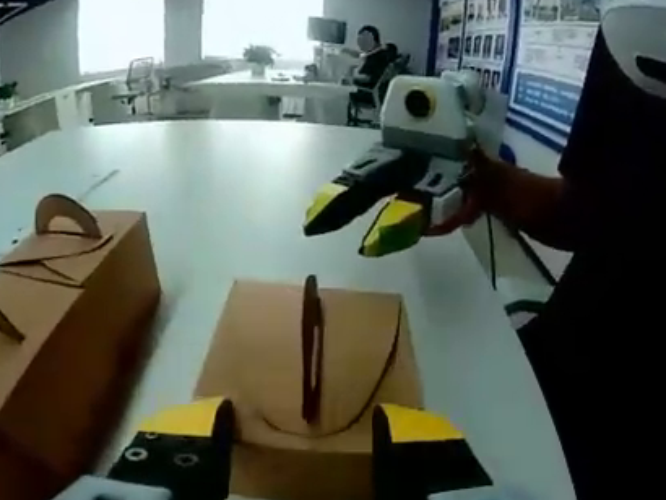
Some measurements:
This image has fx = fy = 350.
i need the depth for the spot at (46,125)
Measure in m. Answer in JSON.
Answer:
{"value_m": 2.64}
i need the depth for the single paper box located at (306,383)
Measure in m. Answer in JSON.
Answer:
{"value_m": 0.12}
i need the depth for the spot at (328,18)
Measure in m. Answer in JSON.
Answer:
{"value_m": 3.46}
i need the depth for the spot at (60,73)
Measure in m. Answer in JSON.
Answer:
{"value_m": 3.34}
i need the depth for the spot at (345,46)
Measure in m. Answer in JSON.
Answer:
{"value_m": 3.70}
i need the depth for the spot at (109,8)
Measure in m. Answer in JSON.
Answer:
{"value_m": 3.05}
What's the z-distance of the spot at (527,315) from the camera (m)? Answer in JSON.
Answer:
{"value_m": 0.45}
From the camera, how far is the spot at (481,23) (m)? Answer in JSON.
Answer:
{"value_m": 2.15}
